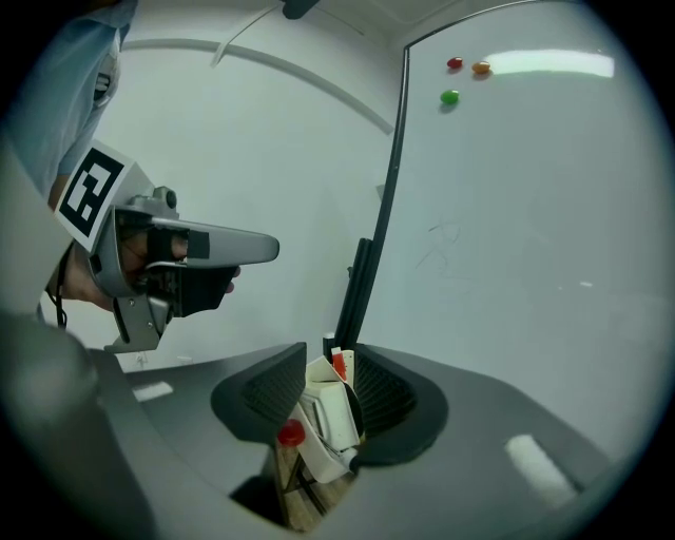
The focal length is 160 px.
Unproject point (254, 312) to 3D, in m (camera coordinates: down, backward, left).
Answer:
(0.219, -0.728, 0.410)

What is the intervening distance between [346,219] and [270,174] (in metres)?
0.469

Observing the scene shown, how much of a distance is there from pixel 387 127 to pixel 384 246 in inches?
48.41

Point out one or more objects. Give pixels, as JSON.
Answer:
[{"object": "white eraser", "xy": [325, 412]}]

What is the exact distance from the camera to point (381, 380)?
0.073 meters

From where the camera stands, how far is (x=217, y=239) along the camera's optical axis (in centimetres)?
9.9

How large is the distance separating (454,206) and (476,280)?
7.9 centimetres

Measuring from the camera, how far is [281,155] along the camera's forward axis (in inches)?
26.05

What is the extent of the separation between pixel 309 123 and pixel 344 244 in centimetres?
71.3

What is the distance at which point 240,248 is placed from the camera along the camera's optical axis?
4.44 inches

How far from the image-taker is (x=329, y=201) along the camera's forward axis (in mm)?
830

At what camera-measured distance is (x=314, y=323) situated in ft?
2.966

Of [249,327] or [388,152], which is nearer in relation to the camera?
[249,327]

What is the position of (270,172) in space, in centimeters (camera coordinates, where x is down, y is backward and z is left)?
(-45.7, -65.7, 31.6)

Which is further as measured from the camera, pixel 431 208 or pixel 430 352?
pixel 431 208

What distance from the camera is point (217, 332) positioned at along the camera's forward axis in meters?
0.647

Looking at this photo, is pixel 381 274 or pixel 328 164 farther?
pixel 328 164

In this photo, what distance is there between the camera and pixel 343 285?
961 millimetres
